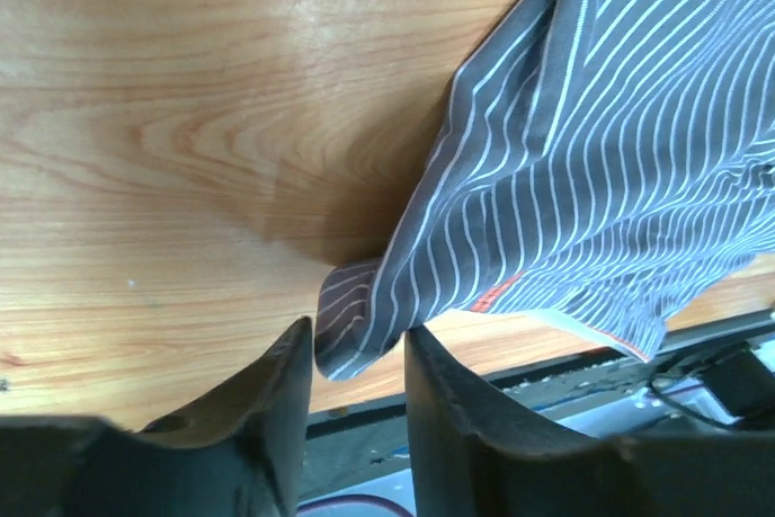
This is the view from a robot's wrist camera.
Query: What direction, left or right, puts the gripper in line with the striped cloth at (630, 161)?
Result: Right!
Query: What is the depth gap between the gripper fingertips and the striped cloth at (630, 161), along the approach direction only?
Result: Roughly 5.2 centimeters ahead of the tips.
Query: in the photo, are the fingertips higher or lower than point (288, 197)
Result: In the photo, the fingertips appear lower than point (288, 197).
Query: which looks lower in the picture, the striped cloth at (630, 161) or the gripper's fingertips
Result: The gripper's fingertips are lower in the picture.
